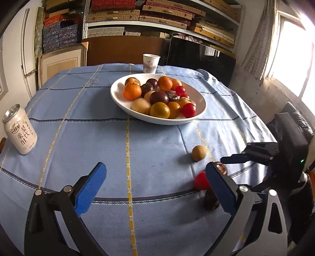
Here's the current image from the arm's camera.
For the log: distance between the spot at pixel x=242, y=67 and the spot at pixel x=205, y=90 (centimeters)? A rough figure will do. Return JSON. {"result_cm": 137}
distance from camera to the spot at pixel x=147, y=118 (centimeters)? A rough figure will do. Return JSON. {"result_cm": 22}
Please verify whether the lens is less than 10 cm from the spot at pixel x=124, y=138. Return JSON. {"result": false}
distance camera the spot at pixel x=98, y=170
In centimeters, please. A rough figure will do. Return JSON. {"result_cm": 9}
Estimate the distance between the camera and the spot at pixel x=77, y=127. In centimeters, please. A rough figure will do. Return JSON. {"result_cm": 22}
is the spot at pixel x=205, y=90 closer than 90 cm to the camera
Return JSON. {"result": true}
The spot at pixel x=242, y=67 — depth (centimeters)? A rough figure will do. Return JSON. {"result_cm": 117}
Along the viewing direction, how far away is the spot at pixel x=195, y=51 (centimeters)? A rough figure will do. Return JSON. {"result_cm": 107}
